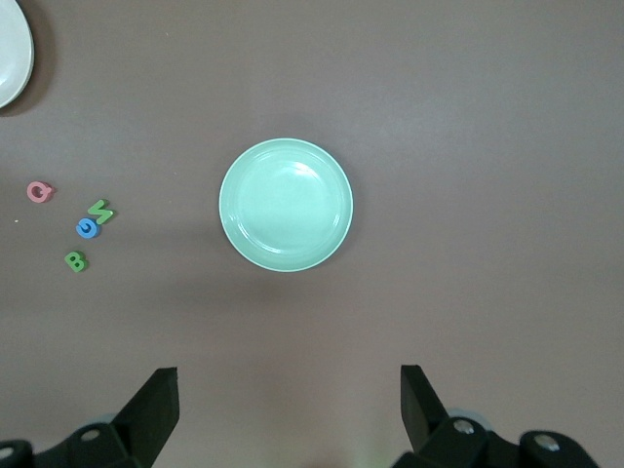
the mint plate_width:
200 mm
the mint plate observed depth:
581 mm
